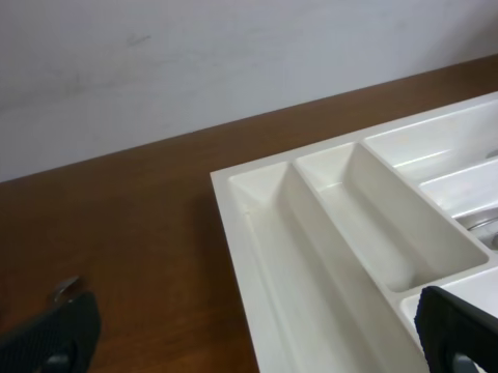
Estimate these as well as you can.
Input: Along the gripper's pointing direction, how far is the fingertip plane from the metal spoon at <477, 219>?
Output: 7.9 inches
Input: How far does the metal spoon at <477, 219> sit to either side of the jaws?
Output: 8.1 inches to the right
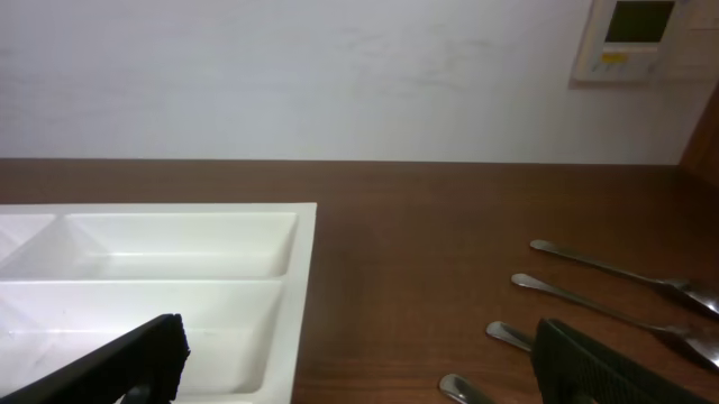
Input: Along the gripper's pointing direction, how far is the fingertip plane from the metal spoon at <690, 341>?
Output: 5.9 inches
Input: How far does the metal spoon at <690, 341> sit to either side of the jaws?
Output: 10.6 inches to the right
